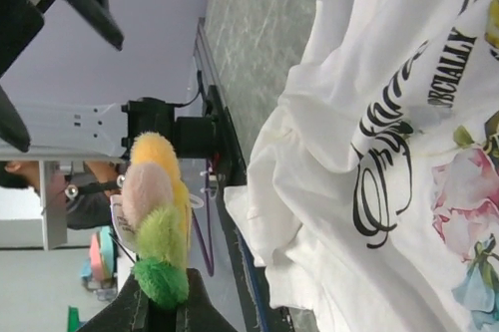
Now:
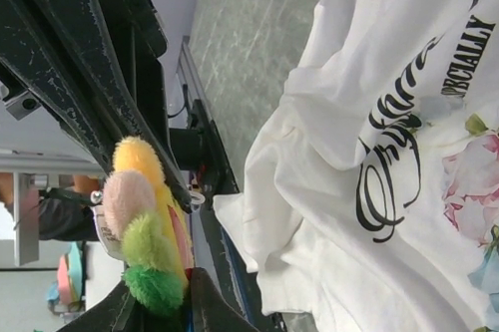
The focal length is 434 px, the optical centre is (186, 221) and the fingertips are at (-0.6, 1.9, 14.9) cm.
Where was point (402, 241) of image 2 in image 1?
[394, 249]
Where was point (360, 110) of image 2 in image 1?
[355, 112]
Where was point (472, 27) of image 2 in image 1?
[454, 40]
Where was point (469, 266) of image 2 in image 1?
[453, 281]
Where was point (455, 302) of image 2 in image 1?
[441, 315]
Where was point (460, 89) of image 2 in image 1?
[446, 100]
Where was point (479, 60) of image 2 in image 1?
[462, 73]
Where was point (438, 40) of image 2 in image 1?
[424, 49]
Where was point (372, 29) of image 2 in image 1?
[367, 29]
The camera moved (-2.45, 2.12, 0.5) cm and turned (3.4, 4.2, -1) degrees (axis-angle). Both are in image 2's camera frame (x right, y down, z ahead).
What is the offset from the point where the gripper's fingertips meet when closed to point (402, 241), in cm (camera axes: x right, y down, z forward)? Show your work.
In image 1: (394, 249)
Lens distortion: small
Corrected for the turn = (394, 249) rotated by (-3.4, -4.2, 1) degrees = (356, 277)
Disparity in x = 356 - 402 = -46 px
Pixels from centre = 356 - 186 = 170 px
Depth = (focal length * move right - pixels from centre * move ahead) / disparity = (434 * (-2.45) - 170 * 0.5) / (-46) = (-1063.3 - 85) / (-46) = -1148.3 / (-46) = 25.0 cm
Right of the camera = (x - centre x) * depth / focal length = (402 - 186) * 25.0 / 434 = 12.4 cm
Down from the camera = (y - centre y) * depth / focal length = (241 - 221) * 25.0 / 434 = 1.2 cm
Offset = (right, down, depth) - fingertips = (12.4, 1.2, 25.0) - (-0.6, 1.9, 14.9) = (13.0, -0.7, 10.1) cm
Between the fingers? no
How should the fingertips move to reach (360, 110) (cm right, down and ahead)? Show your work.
In image 1: (355, 112)
Lens distortion: small
Corrected for the turn = (355, 112) rotated by (-3.4, -4.2, 1) degrees = (319, 144)
Disparity in x = 319 - 360 = -41 px
Pixels from centre = 319 - 186 = 133 px
Depth = (focal length * move right - pixels from centre * move ahead) / disparity = (434 * (-2.45) - 133 * 0.5) / (-41) = (-1063.3 - 66.5) / (-41) = -1129.8 / (-41) = 27.6 cm
Right of the camera = (x - centre x) * depth / focal length = (360 - 186) * 27.6 / 434 = 11.1 cm
Down from the camera = (y - centre y) * depth / focal length = (110 - 221) * 27.6 / 434 = -7.1 cm
Offset = (right, down, depth) - fingertips = (11.1, -7.1, 27.6) - (-0.6, 1.9, 14.9) = (11.7, -9.0, 12.7) cm
Between the fingers? no
